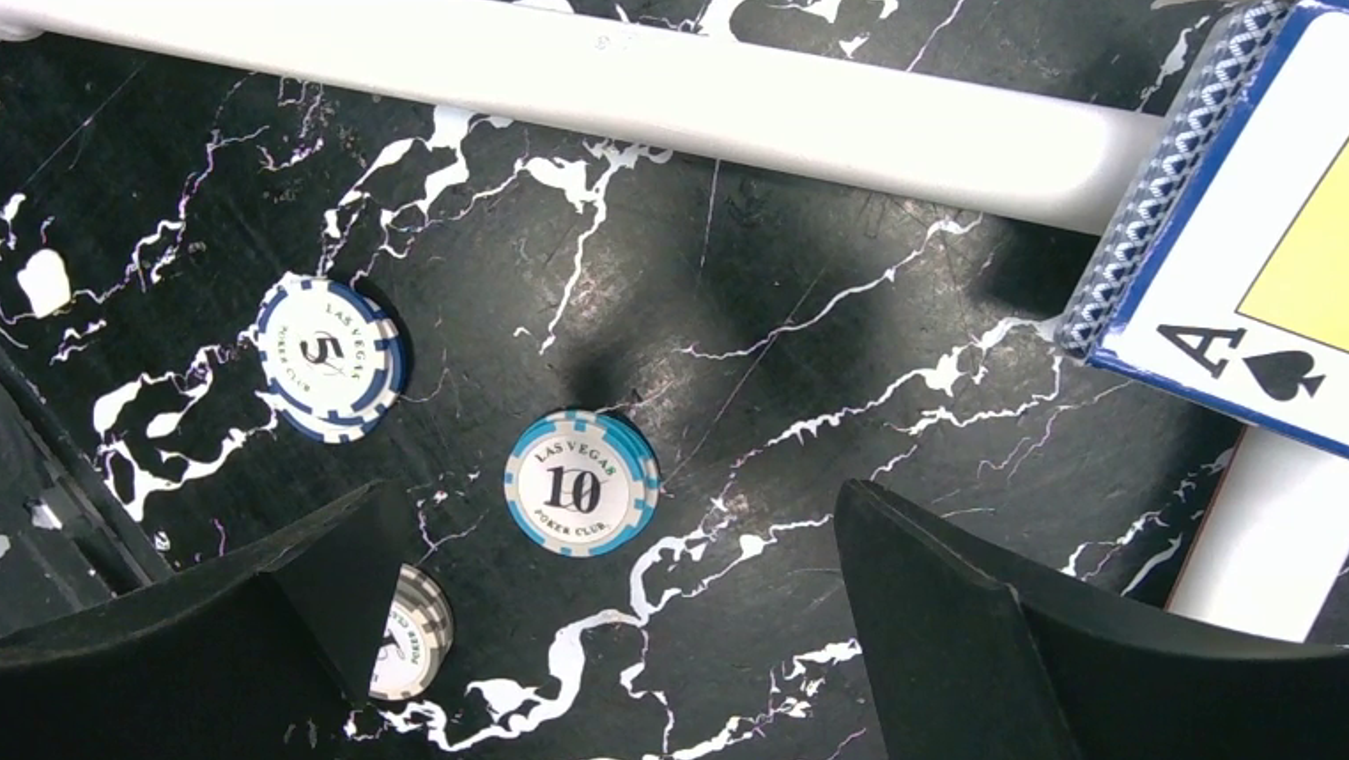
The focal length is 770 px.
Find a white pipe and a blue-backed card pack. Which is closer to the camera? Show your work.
White pipe: pixel (1022, 156), depth ≈ 15.3 cm
Blue-backed card pack: pixel (1225, 303), depth ≈ 13.1 cm
Depths: 13.1 < 15.3
Answer: blue-backed card pack
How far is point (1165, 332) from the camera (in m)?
0.134
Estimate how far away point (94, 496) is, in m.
0.262
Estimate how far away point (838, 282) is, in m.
0.195
